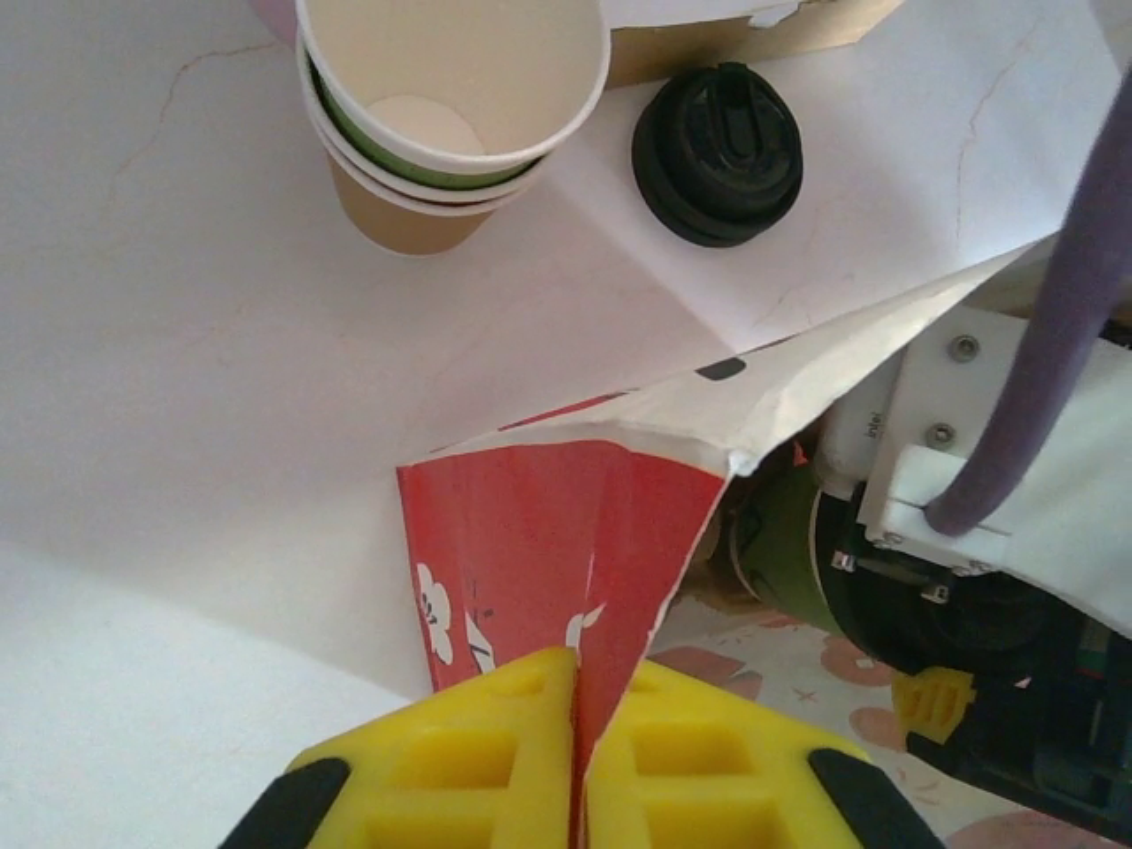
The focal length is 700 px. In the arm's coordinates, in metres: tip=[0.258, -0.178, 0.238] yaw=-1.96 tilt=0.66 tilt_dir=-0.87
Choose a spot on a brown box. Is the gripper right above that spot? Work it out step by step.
Brown box: pixel (646, 52)
Spot straight below the gripper: (409, 566)
Error right in the picture ≈ 0.102 m
Error up in the picture ≈ 0.234 m
Picture right, in the arm's axes = (cos(yaw), sin(yaw)) = (cos(-1.96), sin(-1.96)) = (-0.379, -0.925)
Picture up, in the arm's axes = (-sin(yaw), cos(yaw)) = (0.925, -0.379)
Move = error right × picture right + error up × picture up = 0.102 × (-0.379, -0.925) + 0.234 × (0.925, -0.379) = (0.178, -0.183) m
New position = tip + move = (0.258, -0.178) + (0.178, -0.183) = (0.436, -0.361) m
Distance to move = √(0.178² + (-0.183)²) = 0.255 m
Lined up (within 0.02 m)? 0.255 ≥ 0.02, so no
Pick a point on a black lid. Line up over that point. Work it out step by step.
Black lid: pixel (717, 140)
Spot straight below the gripper: (409, 566)
Error right in the picture ≈ 0.140 m
Error up in the picture ≈ 0.199 m
Picture right, in the arm's axes = (cos(yaw), sin(yaw)) = (cos(-1.96), sin(-1.96)) = (-0.379, -0.925)
Picture up, in the arm's axes = (-sin(yaw), cos(yaw)) = (0.925, -0.379)
Move = error right × picture right + error up × picture up = 0.140 × (-0.379, -0.925) + 0.199 × (0.925, -0.379) = (0.131, -0.205) m
New position = tip + move = (0.258, -0.178) + (0.131, -0.205) = (0.389, -0.383) m
Distance to move = √(0.131² + (-0.205)²) = 0.243 m
Lined up already (within 0.02 m)? 0.243 ≥ 0.02, so no
